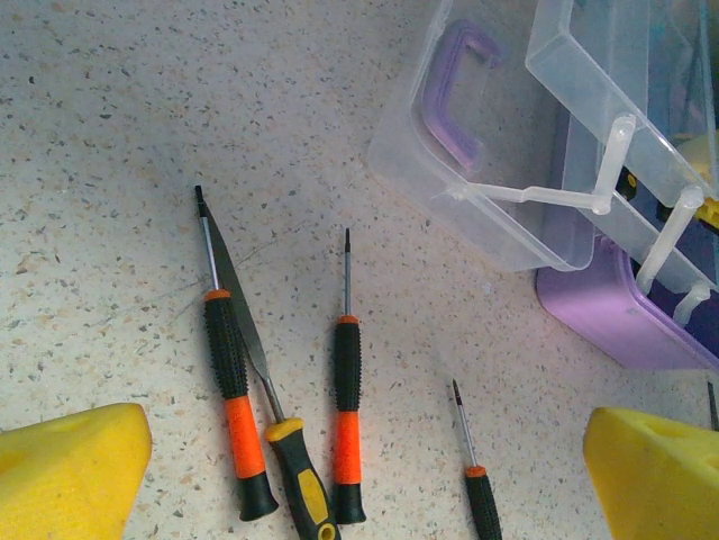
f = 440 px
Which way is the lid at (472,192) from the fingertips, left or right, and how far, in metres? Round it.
Right by 0.06 m.
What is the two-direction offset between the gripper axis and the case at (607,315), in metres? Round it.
Right by 0.16 m / down by 0.09 m.
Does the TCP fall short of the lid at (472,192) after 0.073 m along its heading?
Yes.
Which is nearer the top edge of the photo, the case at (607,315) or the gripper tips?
The case at (607,315).
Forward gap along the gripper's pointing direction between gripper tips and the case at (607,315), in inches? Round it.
7 in.
